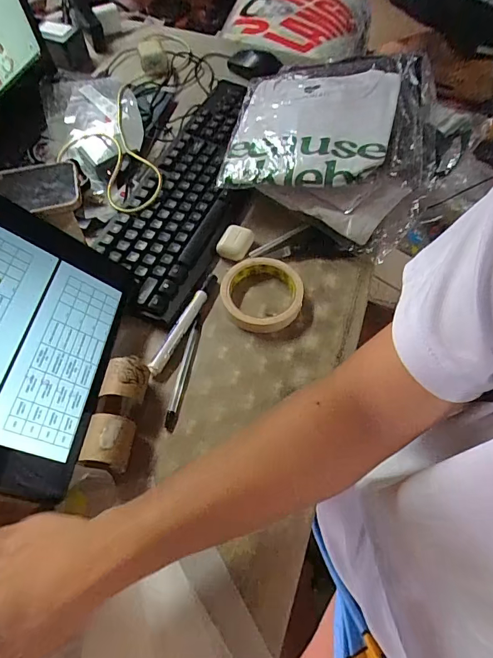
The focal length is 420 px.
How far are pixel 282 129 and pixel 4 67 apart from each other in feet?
1.45

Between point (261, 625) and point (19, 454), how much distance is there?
238 mm

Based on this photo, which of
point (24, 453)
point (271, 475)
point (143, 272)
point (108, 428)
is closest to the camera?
point (271, 475)

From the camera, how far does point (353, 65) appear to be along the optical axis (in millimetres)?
598

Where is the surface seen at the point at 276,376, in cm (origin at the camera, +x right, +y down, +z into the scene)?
(3.3, 5.0, 44.7)

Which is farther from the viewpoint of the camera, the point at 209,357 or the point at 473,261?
the point at 209,357

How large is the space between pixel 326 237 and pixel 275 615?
15.88 inches

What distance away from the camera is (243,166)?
1.748ft

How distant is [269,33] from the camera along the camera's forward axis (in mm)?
911

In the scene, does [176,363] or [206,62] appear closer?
[176,363]

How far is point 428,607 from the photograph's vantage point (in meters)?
0.33

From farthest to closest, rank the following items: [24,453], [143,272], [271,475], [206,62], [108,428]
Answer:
[206,62]
[143,272]
[108,428]
[24,453]
[271,475]

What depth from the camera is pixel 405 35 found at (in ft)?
6.22

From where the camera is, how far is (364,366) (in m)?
0.30

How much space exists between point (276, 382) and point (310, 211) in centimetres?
22.8

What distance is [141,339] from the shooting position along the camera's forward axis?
48.8cm

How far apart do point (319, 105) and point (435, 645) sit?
23.52 inches

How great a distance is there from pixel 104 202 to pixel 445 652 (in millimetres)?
589

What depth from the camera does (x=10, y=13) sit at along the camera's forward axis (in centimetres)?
60.9

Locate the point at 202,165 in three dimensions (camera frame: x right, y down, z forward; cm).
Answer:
(-6.1, -22.8, 58.1)

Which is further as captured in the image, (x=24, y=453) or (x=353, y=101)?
(x=353, y=101)

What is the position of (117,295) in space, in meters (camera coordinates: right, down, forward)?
(-0.140, -0.036, 0.451)

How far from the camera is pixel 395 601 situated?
37.6cm
